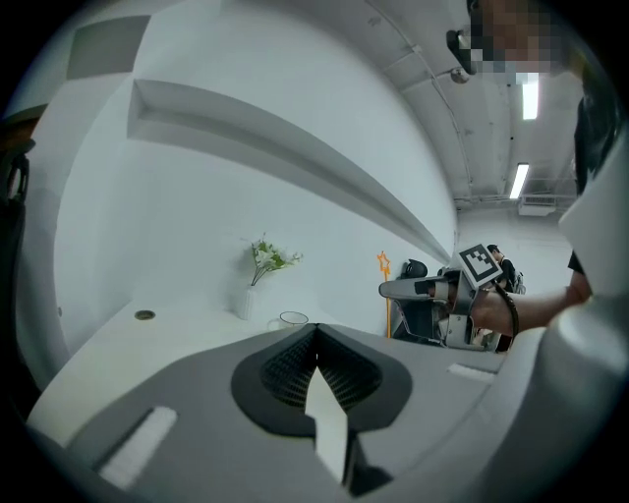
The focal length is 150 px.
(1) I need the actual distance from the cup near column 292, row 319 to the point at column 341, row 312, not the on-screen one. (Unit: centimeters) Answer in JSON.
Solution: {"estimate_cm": 55.4}
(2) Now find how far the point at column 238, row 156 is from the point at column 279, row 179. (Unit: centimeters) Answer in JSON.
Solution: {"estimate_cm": 19.3}
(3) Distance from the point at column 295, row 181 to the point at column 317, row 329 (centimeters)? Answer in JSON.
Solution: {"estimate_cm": 66.1}
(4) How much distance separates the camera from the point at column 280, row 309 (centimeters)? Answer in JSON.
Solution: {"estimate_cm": 62.3}
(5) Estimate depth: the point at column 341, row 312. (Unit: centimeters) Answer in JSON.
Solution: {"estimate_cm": 84.6}
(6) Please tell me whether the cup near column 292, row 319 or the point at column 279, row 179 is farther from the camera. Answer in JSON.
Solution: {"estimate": "point at column 279, row 179"}
